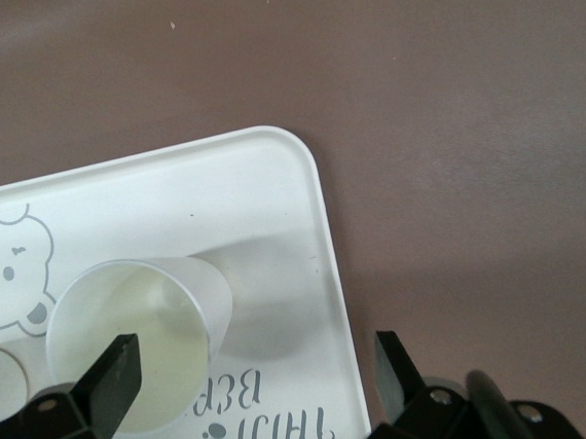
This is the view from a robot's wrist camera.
After a pan to centre the cup at 174,300 that goes twice as far as needed, on which side of centre does the cup at 174,300 end up, right or left?
A: right
B: left

A

For someone standing behind the camera and looking the same way, is the cup at 174,300 to their left or right?
A: left
B: right

A

